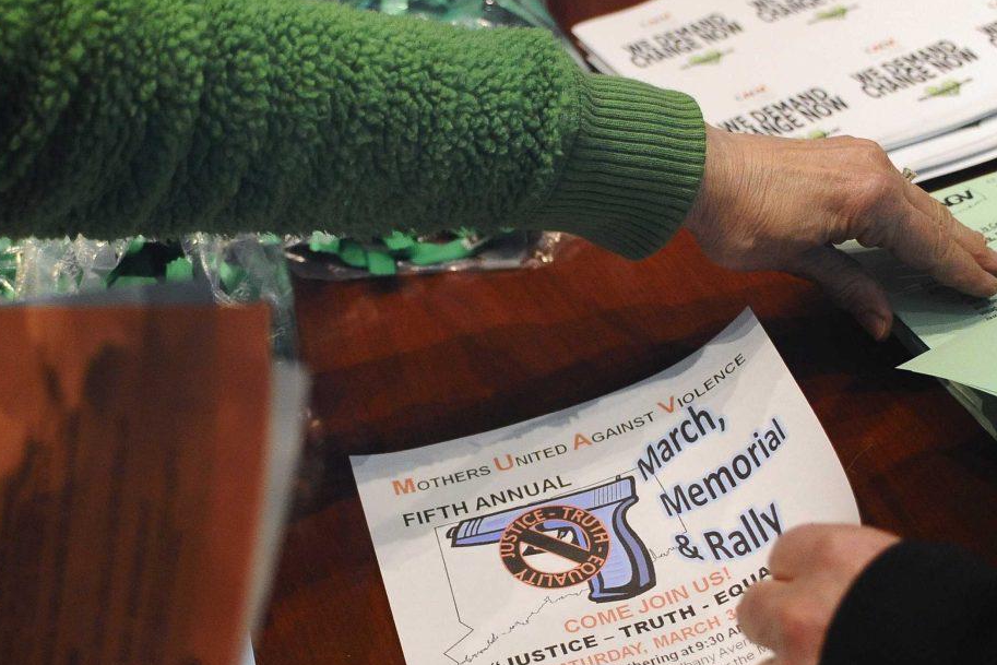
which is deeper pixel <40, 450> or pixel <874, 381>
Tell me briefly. Pixel <874, 381> is further.
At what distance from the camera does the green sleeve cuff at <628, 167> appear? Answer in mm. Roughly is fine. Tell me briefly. Depth: 805 mm.
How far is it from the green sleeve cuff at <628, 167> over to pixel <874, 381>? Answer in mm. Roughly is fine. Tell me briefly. Around 181 mm, point to point.
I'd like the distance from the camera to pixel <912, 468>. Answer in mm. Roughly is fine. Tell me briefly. Its depth is about 804 mm.
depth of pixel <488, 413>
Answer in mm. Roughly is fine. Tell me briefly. That's 851 mm.
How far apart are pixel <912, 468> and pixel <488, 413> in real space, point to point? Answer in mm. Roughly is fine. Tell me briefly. Just about 233 mm.
